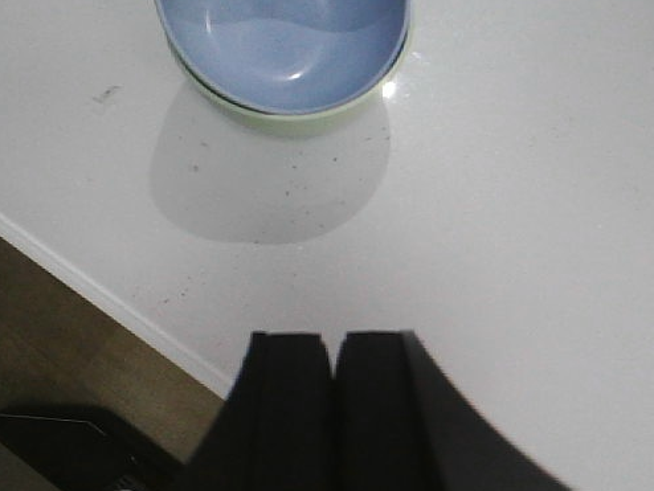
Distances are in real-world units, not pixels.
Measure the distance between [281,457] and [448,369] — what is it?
27.5 cm

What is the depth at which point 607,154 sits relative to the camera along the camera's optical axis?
391 millimetres

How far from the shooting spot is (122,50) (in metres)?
0.402

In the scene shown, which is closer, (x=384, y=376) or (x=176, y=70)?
(x=384, y=376)

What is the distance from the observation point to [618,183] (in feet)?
1.264

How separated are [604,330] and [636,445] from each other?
0.058m

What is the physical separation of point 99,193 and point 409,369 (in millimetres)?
309

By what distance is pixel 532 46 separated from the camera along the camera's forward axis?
1.359ft

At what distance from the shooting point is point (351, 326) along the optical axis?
1.158ft

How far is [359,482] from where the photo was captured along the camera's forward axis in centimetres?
8.2

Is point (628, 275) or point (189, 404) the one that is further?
point (189, 404)

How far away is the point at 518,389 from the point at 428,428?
0.278 m

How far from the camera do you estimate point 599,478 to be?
33.4cm

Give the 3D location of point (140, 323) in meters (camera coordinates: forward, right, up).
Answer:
(0.349, -0.099, -0.041)

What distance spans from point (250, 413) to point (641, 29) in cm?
42.6

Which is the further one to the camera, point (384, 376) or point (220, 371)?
point (220, 371)

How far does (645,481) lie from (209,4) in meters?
0.340

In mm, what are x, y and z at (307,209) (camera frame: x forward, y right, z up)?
(373, -11, 21)

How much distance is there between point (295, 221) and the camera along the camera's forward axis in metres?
0.370

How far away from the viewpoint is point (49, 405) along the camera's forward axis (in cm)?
103.3

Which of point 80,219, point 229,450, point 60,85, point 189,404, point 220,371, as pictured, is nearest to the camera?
point 229,450

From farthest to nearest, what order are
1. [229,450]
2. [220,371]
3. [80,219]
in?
[80,219]
[220,371]
[229,450]

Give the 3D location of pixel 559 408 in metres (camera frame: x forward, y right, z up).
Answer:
(0.344, 0.119, -0.083)
